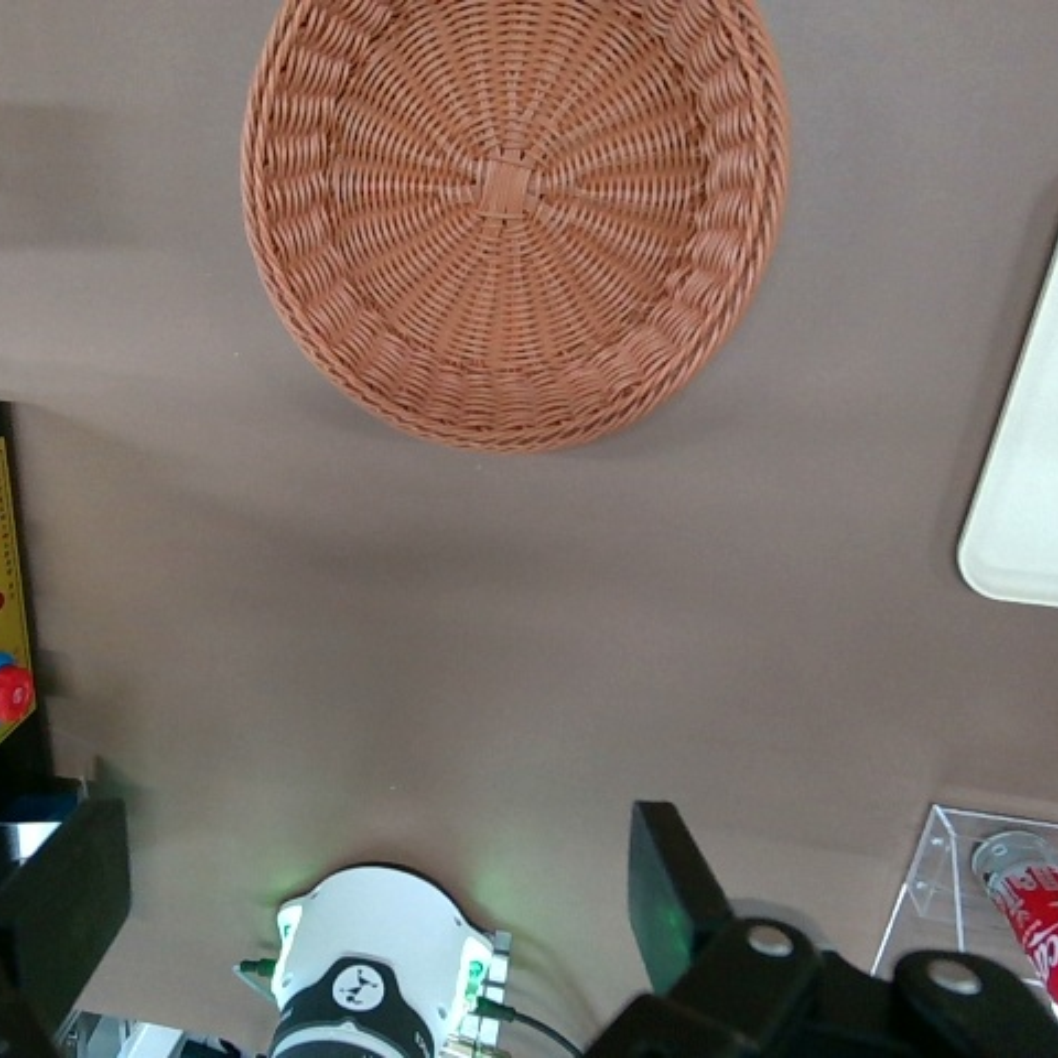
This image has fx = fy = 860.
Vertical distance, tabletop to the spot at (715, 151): 1.8 cm
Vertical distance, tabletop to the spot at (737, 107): 3.5 cm
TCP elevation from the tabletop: 41.9 cm
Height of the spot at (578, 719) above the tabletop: 0.0 cm
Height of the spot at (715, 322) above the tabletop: 5.2 cm
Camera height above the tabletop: 54.7 cm
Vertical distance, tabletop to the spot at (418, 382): 2.9 cm
